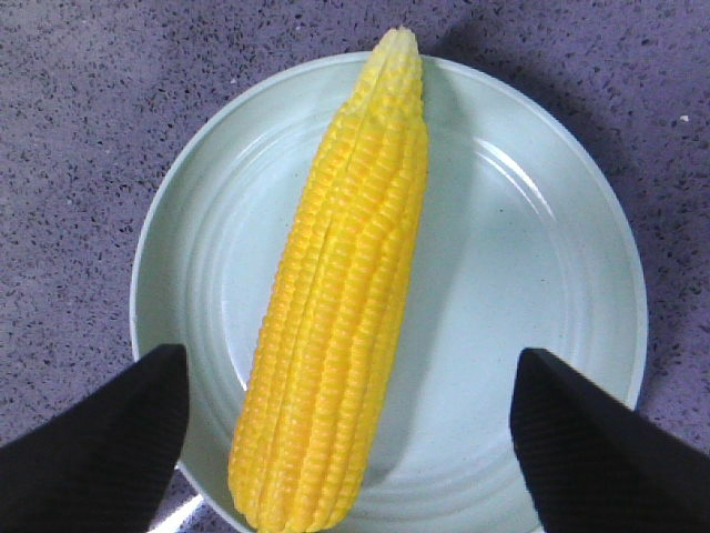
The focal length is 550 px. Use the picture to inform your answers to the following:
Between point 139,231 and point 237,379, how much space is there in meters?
0.08

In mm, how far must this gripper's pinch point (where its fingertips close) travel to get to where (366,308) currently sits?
61

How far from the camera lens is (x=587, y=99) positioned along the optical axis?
0.20 metres

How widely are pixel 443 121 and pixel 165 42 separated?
0.447ft

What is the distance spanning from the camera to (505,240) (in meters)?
0.20

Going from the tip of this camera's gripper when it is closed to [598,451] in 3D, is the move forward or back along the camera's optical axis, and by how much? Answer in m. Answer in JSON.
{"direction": "back", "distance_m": 0.038}

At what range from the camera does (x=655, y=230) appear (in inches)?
7.82

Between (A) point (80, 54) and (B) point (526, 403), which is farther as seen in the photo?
(A) point (80, 54)

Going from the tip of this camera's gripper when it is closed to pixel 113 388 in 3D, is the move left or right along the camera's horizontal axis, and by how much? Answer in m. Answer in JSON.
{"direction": "left", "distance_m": 0.041}

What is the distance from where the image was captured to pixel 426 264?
21.3cm

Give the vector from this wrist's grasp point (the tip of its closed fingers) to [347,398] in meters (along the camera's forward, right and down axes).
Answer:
(0.063, -0.003, 0.020)

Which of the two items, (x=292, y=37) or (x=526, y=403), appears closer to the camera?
(x=526, y=403)

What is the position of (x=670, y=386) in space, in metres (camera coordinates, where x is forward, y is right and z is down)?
(0.197, 0.112, 0.049)

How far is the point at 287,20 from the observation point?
0.24 meters

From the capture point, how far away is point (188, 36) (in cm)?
24.9

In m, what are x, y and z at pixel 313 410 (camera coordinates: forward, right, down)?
(0.183, -0.014, 0.054)

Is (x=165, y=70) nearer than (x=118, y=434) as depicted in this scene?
No

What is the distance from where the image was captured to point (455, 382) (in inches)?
8.25

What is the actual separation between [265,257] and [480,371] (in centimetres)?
9.7

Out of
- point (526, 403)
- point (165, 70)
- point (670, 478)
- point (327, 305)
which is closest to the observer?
point (670, 478)

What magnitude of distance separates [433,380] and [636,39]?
145 mm

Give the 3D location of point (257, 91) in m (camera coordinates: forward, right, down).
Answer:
(0.210, -0.037, -0.060)

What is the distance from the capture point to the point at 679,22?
0.20m

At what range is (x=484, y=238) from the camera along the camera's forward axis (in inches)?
8.15

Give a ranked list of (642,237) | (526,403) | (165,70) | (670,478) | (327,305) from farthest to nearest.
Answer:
(165,70) > (642,237) > (327,305) > (526,403) > (670,478)

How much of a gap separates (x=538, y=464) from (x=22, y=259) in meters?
0.26

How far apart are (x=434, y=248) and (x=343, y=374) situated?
62 millimetres
